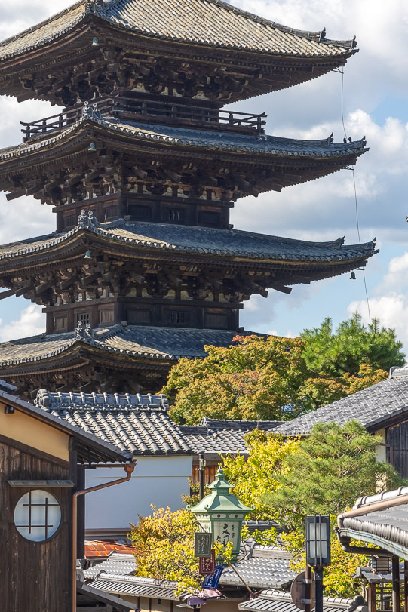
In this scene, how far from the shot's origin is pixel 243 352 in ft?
122

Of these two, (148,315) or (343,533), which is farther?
(148,315)

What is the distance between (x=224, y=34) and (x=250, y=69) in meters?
1.52

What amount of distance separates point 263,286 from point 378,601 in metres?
20.8

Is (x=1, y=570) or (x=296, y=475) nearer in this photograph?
(x=1, y=570)

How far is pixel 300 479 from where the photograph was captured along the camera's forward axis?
24853 millimetres

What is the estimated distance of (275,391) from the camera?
3677cm

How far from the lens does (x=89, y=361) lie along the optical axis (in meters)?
38.1

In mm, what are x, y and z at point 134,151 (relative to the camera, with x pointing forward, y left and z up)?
(39907, 2183, 4860)

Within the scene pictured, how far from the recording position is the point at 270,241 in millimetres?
42945

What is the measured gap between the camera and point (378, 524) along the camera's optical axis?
10689 mm

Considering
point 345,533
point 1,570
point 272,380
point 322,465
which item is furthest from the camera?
point 272,380

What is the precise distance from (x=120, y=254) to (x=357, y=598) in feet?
58.0

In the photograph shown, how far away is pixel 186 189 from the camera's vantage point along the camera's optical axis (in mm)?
42312

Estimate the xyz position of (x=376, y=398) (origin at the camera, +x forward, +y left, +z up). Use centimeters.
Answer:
(3496, -471, -250)

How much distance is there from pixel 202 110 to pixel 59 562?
81.7 feet

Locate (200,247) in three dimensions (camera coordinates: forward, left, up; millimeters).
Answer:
(39462, 94, 1823)

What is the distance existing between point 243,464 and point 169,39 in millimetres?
17033

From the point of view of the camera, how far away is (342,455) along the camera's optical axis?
2482cm

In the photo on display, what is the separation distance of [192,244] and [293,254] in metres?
3.77

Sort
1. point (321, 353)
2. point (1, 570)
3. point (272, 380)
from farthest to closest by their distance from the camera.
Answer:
1. point (321, 353)
2. point (272, 380)
3. point (1, 570)

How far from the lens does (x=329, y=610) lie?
23.4 meters

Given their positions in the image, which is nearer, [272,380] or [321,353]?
[272,380]
